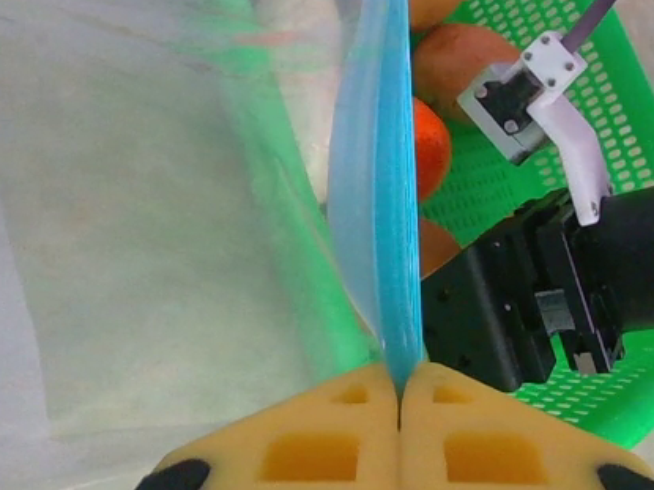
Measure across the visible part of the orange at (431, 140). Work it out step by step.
Real size ≈ 4.6 cm
Edge pixels: (430, 108), (434, 193)
Apparent size = √((434 − 430)² + (193 − 108)²) = 85 px
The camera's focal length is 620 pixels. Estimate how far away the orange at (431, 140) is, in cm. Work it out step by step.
Distance = focal length × real size ÷ apparent size = 620 × 4.6 ÷ 85 = 33.6 cm
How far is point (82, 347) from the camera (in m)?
0.253
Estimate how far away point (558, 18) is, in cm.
40.8
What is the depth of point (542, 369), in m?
0.235
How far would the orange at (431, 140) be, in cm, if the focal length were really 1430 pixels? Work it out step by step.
Distance = focal length × real size ÷ apparent size = 1430 × 4.6 ÷ 85 = 77.4 cm
